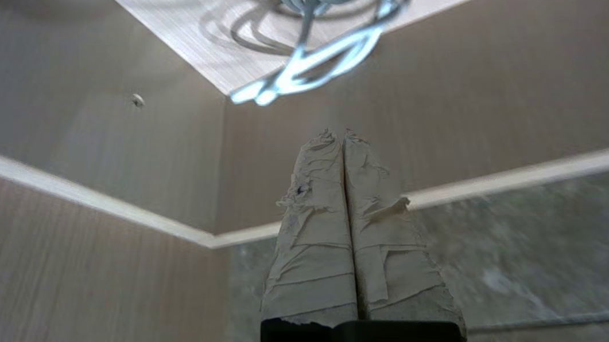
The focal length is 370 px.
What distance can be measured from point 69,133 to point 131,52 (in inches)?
2.64

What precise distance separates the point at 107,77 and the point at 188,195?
0.275ft

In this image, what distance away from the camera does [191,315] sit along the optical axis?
0.24 metres

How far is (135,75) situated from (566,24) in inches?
9.39

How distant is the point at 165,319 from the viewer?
0.22m

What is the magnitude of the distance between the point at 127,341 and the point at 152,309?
0.070 feet

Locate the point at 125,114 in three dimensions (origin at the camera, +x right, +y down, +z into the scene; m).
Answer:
(-0.102, -0.032, 0.212)

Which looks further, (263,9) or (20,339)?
(263,9)

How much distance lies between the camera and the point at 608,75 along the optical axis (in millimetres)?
174

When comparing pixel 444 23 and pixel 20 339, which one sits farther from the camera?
pixel 444 23

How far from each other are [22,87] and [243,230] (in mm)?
140

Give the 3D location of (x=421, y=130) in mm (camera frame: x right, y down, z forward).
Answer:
(68, -23, 215)

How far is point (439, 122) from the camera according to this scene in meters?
0.21

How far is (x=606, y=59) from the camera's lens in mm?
173

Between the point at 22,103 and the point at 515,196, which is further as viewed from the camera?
the point at 515,196

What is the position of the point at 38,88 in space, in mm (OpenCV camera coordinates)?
(-125, -39, 173)

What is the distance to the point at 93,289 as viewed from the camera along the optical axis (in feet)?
0.62

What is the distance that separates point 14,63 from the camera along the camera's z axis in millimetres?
166

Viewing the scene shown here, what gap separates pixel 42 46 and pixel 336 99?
15.6 cm

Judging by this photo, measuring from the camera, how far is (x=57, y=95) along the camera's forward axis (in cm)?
18.0

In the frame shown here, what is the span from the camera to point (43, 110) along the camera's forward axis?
0.571ft
